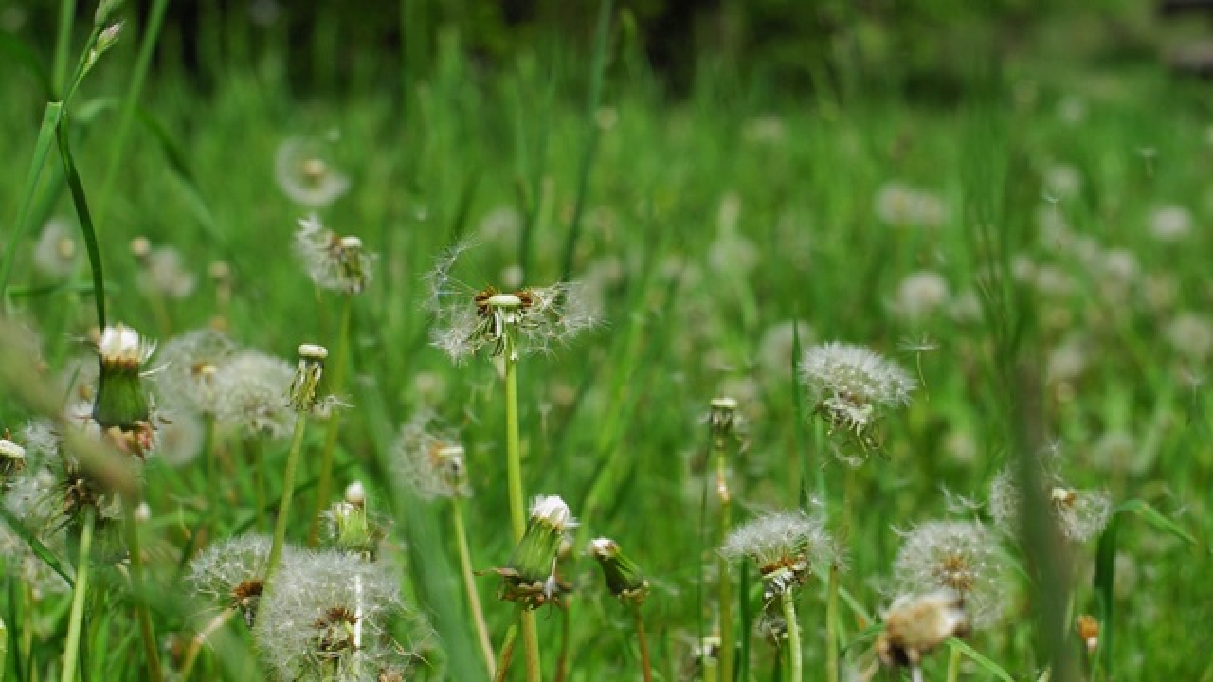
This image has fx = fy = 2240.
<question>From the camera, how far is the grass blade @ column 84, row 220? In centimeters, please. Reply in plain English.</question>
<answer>From where the picture was taken, the grass blade @ column 84, row 220 is about 62.3cm away.</answer>
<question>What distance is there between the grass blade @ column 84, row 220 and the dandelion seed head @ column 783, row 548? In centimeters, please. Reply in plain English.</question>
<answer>A straight line from the grass blade @ column 84, row 220 to the dandelion seed head @ column 783, row 548 would be 21.4cm long.</answer>
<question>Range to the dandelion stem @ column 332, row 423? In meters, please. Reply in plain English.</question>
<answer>From the lens, the dandelion stem @ column 332, row 423 is about 0.666m away.</answer>
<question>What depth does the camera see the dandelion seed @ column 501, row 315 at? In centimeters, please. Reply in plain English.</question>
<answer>Measured from the camera, the dandelion seed @ column 501, row 315 is 58.4cm away.</answer>
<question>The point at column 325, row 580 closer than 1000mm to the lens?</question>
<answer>Yep</answer>
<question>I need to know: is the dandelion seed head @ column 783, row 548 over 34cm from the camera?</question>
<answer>Yep</answer>
